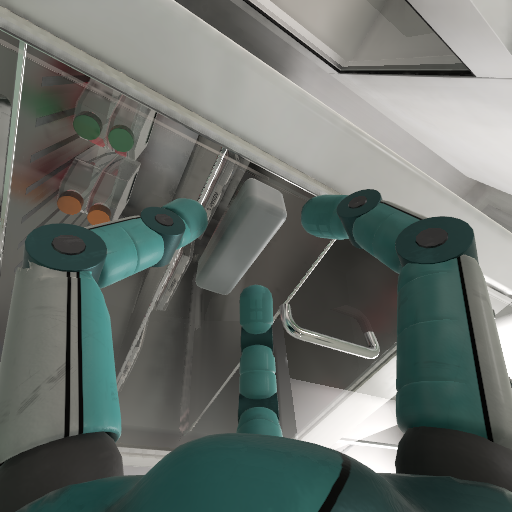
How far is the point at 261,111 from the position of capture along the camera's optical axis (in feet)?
0.690

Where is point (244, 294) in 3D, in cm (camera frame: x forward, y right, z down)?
(15.4, -0.6, 2.1)

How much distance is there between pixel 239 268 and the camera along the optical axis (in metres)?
0.133

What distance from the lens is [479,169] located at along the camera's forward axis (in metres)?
0.911

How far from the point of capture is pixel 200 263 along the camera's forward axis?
5.70 inches

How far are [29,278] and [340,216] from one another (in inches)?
3.77

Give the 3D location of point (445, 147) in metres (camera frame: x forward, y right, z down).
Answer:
(0.901, 0.610, -0.350)

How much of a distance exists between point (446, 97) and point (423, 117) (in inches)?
9.17

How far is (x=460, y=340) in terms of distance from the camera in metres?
0.054

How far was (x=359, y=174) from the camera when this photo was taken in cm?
24.9

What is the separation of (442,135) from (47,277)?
38.78 inches

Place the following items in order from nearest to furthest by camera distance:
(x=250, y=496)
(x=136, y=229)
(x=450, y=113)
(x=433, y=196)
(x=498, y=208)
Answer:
(x=250, y=496), (x=136, y=229), (x=433, y=196), (x=450, y=113), (x=498, y=208)

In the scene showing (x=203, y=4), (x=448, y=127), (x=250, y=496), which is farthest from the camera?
(x=203, y=4)

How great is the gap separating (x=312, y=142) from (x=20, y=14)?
0.661ft

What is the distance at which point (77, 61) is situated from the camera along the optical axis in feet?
0.597

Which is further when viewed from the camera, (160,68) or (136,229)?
(160,68)

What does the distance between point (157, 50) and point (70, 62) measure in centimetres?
5.8

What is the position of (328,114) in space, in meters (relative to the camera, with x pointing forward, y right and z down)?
(0.220, 0.057, -0.111)

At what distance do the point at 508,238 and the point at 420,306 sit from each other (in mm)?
358

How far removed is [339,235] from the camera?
0.375ft

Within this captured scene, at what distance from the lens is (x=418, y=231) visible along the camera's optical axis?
0.079 m

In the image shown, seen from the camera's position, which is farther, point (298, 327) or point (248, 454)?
point (298, 327)

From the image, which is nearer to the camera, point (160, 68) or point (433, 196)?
point (160, 68)
